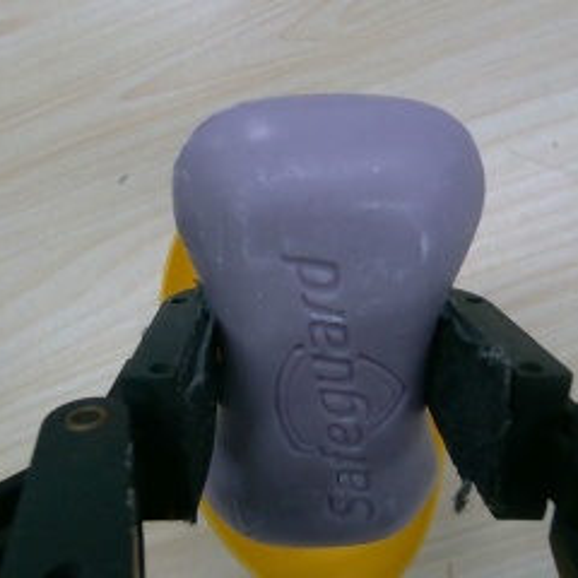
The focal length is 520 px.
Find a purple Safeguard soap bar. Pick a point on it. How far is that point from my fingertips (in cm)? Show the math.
Where the fingertips would meet: at (324, 324), depth: about 11.4 cm
Purple Safeguard soap bar: at (331, 184), depth: about 7.5 cm
Ahead = object depth - fingertip depth = 7.5 - 11.4 = -3.9 cm
Right of the fingertips: about -0.2 cm
Down from the fingertips: about -2.3 cm
Distance = sqrt(ahead^2 + right^2 + down^2) = sqrt((-3.9)^2 + (-0.2)^2 + (-2.3)^2) = 4.5 cm
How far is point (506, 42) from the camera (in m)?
0.210
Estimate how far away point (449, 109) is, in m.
0.208
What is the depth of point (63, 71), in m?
0.229
